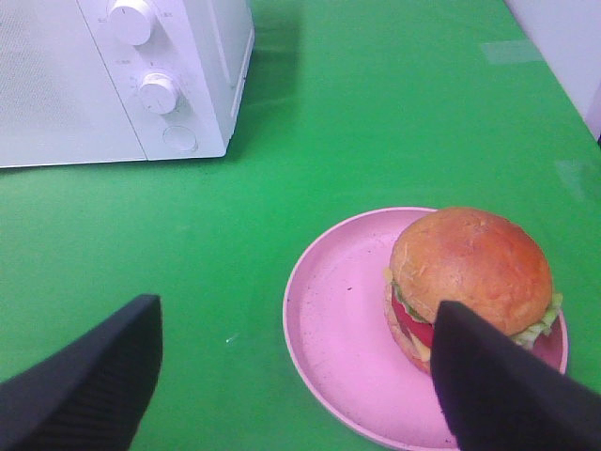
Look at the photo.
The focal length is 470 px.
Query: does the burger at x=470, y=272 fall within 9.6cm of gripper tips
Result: No
